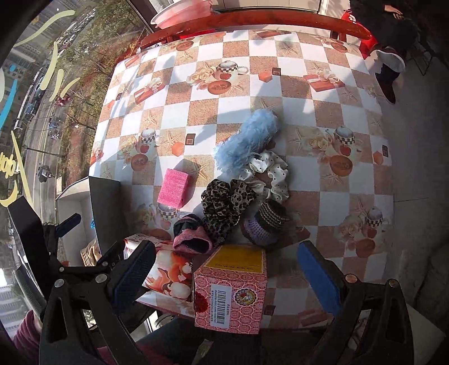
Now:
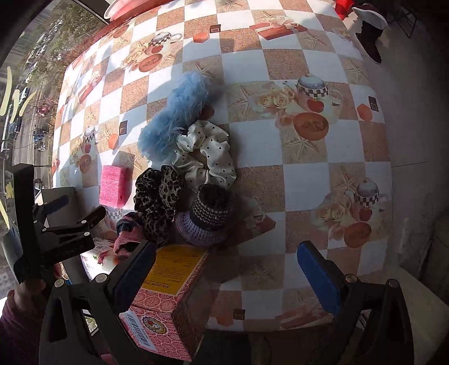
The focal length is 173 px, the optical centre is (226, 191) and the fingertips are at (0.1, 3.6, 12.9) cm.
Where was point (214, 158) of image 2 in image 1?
[278, 180]
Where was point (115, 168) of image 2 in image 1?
[182, 173]
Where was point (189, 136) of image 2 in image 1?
[263, 161]
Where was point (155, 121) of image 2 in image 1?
[237, 144]
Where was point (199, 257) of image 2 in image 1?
[259, 253]
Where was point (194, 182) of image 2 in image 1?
[260, 196]
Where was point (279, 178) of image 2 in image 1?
[316, 201]
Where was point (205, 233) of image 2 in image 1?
[267, 235]
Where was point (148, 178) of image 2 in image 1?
[224, 188]
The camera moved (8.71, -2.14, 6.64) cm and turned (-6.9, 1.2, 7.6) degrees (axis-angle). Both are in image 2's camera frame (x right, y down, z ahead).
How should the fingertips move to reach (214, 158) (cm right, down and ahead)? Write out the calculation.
Match in image 1: (278, 180)
Lens distortion: small
Without the rotation = (278, 180) rotated by (6.9, -1.2, -7.6) degrees = (272, 152)
Shift in x = 272 - 214 = 58 px
Pixels from centre = 272 - 226 = 46 px
Depth = (focal length × move right - pixels from centre × move ahead) / shift = (173 × 8.71 - 46 × 6.64) / 58 = (1506.83 - 305.44) / 58 = 1201.39 / 58 = 20.7 cm
Right of the camera ≈ -1.4 cm
Down from the camera ≈ -4.1 cm
From the fingertips = (right, down, depth) - fingertips = (-1.4, -4.1, 20.7) - (0.1, 3.6, 12.9) = (-1.5, -7.7, 7.8) cm
If I closed now, would that point be between the fingertips? no
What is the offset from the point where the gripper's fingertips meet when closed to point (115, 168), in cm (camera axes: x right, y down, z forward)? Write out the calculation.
Match in image 1: (182, 173)
Lens distortion: too large to triangulate
Depth by eye ≈ 24.1 cm
Right of the camera ≈ -18.2 cm
Down from the camera ≈ -3.9 cm
From the fingertips = (right, down, depth) - fingertips = (-18.2, -3.9, 24.1) - (0.1, 3.6, 12.9) = (-18.3, -7.5, 11.2) cm
If I closed now, would that point be between the fingertips? no
